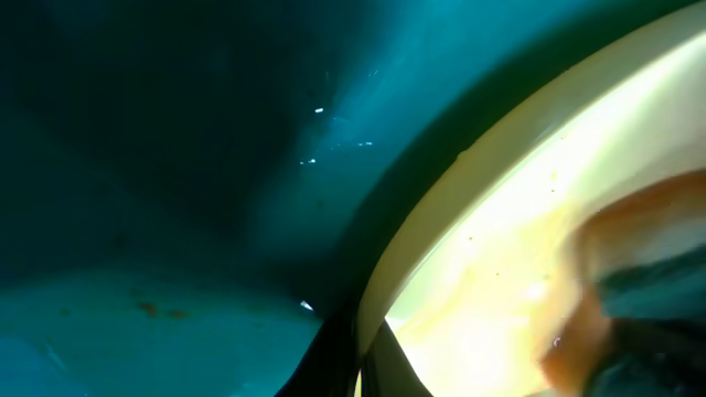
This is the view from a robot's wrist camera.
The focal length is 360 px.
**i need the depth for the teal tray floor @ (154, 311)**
0.08 meters

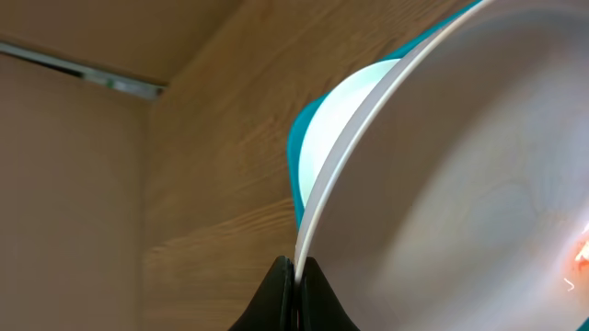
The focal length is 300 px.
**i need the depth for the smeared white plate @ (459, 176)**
0.13 meters

